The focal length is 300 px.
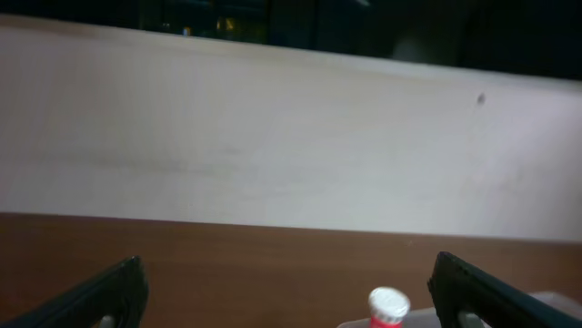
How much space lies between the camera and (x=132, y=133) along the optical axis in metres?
0.582

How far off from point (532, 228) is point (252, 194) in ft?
2.375

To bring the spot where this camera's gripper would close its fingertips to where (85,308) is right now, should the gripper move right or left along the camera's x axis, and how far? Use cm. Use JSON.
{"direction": "left", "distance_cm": 4.7}

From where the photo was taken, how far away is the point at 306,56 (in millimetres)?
581

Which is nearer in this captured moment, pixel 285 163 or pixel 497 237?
pixel 285 163

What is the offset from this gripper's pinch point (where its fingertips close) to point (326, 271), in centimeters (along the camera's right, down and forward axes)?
(6.1, 15.9, 43.5)

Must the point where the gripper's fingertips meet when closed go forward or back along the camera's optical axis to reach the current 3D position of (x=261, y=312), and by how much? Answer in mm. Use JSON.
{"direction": "forward", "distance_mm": 325}

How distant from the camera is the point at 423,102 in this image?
0.633 m

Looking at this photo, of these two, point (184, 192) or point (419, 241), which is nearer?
point (184, 192)

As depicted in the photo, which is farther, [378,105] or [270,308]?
[378,105]

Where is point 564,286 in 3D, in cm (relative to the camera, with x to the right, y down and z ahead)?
(52.8, 23.6, 57.0)

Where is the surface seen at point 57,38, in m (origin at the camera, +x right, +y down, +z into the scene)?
(-0.420, -0.225, 0.522)

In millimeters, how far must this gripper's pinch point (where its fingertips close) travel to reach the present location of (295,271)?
455

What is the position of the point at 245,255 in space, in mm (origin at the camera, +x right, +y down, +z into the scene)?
(-87, 168, 549)

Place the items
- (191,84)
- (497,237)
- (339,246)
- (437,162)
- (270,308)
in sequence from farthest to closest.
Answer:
(497,237) > (437,162) > (339,246) > (191,84) > (270,308)

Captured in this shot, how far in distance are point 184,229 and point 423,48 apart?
646 millimetres

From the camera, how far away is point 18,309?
0.379 metres

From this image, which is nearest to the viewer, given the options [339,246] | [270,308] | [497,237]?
[270,308]

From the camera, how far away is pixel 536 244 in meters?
0.733

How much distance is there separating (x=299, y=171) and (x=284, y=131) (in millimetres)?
94

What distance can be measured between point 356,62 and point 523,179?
0.510 metres

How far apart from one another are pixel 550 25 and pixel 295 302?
818mm

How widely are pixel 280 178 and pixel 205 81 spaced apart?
249 mm

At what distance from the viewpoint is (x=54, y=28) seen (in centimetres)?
51.7

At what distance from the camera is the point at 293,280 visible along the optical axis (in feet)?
1.632

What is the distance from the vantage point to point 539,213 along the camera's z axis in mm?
746

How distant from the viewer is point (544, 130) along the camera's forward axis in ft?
2.244
